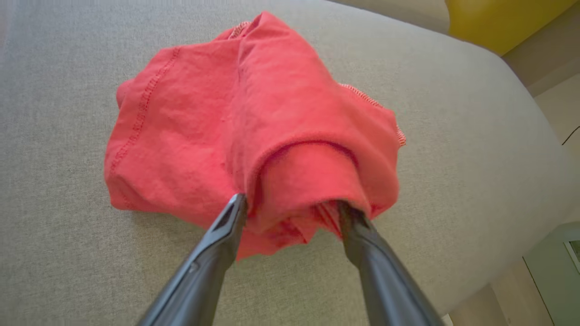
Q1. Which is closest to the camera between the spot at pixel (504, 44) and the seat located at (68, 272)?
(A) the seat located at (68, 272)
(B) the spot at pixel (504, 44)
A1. (A)

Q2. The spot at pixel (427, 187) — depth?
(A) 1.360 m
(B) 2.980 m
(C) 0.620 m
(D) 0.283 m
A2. (D)

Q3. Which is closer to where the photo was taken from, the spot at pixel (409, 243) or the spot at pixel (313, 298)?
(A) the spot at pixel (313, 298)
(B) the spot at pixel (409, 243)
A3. (A)

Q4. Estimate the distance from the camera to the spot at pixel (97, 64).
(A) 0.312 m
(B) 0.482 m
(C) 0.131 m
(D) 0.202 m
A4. (D)

